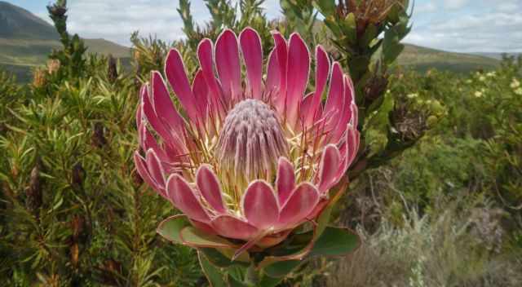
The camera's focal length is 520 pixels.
### Planning a pinch grasp on the flower center located at (x=251, y=141): how wide is it?
(1) 49 millimeters
(2) 95 millimeters
1

### Which has the lower depth value, the flower center located at (x=251, y=141) or the leathery green leaf located at (x=335, y=242)?
(1) the flower center
(2) the leathery green leaf
2

